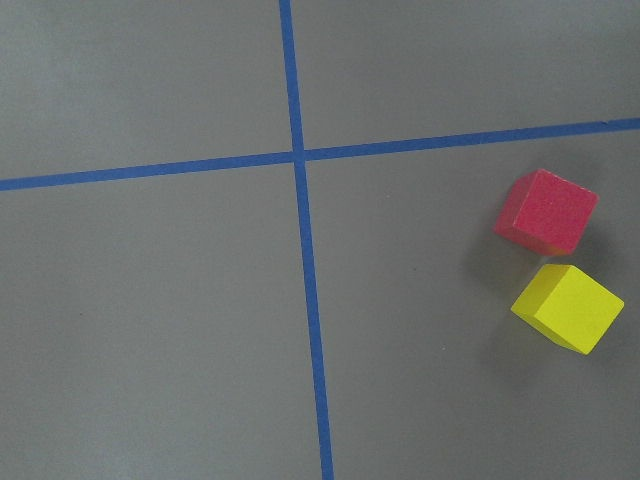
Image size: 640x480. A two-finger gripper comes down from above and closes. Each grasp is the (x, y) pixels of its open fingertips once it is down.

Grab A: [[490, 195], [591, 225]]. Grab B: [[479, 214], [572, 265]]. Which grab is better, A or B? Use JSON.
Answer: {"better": "A", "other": "blocked"}

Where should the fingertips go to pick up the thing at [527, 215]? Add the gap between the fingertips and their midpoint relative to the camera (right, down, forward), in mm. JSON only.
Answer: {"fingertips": [[492, 190], [585, 241]], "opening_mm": 85, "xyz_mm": [179, -22, 380]}

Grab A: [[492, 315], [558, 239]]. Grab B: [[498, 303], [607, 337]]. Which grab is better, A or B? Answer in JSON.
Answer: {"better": "B", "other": "blocked"}

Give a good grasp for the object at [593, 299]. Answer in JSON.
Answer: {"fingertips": [[515, 272], [603, 342]]}

